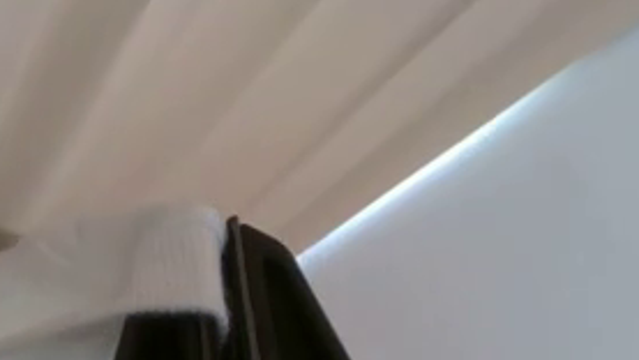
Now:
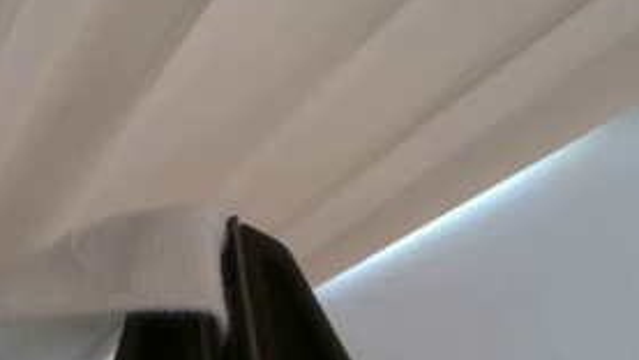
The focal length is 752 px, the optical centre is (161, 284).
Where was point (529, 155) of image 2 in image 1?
[498, 98]
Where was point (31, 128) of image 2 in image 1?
[26, 78]
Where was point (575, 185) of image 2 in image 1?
[543, 126]
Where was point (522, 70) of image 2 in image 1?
[481, 6]
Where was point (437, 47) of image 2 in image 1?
out of view
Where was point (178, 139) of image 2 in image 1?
[164, 85]
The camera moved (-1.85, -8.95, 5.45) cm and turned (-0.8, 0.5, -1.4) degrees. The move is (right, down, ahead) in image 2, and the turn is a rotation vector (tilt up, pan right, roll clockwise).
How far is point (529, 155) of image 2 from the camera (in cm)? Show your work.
In image 1: (498, 98)
Lens distortion: small
With the camera's turn undone = (498, 98) rotated by (0.8, -0.5, 1.4) degrees = (496, 96)
Shift in y = 96 - 155 = -59 px
Pixels from centre = 96 - 284 = -188 px
Depth = (focal length * move down - pixels from centre * move ahead) / shift = (752 * (-8.95) - (-188) * 5.45) / (-59) = (-6730.4 - (-1024.6)) / (-59) = -5705.8 / (-59) = 96.7 cm
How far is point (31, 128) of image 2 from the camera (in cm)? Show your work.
In image 1: (26, 78)
Lens distortion: small
With the camera's turn undone = (26, 78) rotated by (0.8, -0.5, 1.4) degrees = (24, 63)
Shift in y = 63 - 128 = -65 px
Pixels from centre = 63 - 284 = -221 px
Depth = (focal length * move down - pixels from centre * move ahead) / shift = (752 * (-8.95) - (-221) * 5.45) / (-65) = (-6730.4 - (-1204.45)) / (-65) = -5525.95 / (-65) = 85.0 cm
